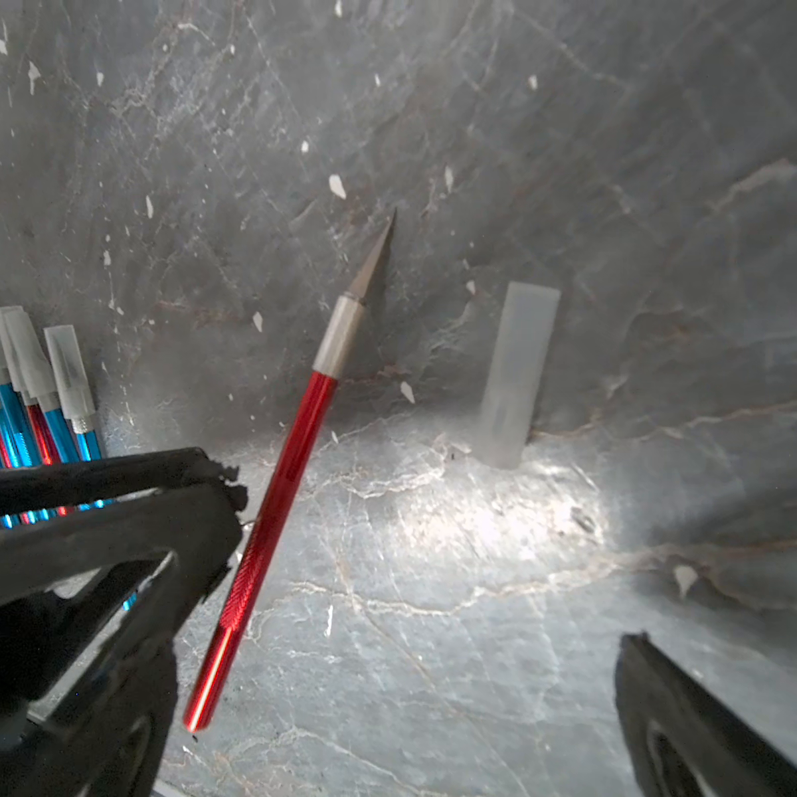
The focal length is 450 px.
* **gripper aim correction toward the protective cap seen at (60, 336):** 16.1 centimetres to the left, then 1.9 centimetres up
